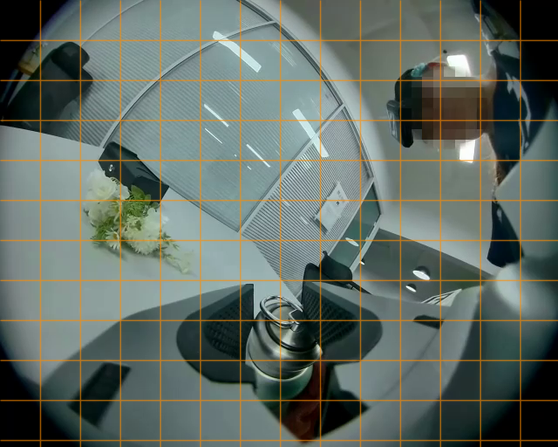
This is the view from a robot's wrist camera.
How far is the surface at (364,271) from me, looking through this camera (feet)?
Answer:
~10.8 feet
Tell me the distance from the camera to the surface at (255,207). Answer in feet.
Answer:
~3.0 feet
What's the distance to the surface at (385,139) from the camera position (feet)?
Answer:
~5.0 feet
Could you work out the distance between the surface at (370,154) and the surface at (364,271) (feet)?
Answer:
~10.7 feet
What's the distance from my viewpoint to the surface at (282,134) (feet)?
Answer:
~2.8 feet
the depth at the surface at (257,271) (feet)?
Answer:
~1.6 feet
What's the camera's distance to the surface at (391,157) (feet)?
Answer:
~5.7 feet
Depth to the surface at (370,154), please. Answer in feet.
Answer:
~4.7 feet
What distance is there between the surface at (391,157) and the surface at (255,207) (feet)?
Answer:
~8.1 feet
